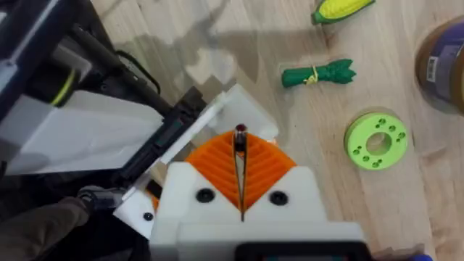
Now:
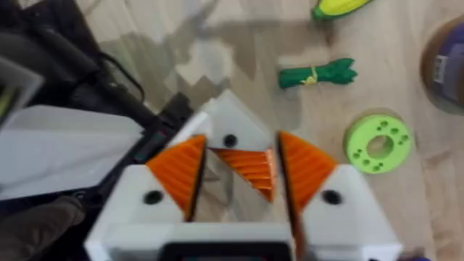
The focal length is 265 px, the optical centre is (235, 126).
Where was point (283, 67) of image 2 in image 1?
[286, 67]
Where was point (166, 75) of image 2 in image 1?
[177, 72]
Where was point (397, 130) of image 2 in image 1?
[394, 128]
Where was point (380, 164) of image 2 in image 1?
[380, 161]
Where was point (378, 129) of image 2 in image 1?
[377, 126]
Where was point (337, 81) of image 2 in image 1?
[337, 80]
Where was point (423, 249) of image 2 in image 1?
[422, 245]
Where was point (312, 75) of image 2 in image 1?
[313, 74]
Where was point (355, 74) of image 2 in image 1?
[354, 74]
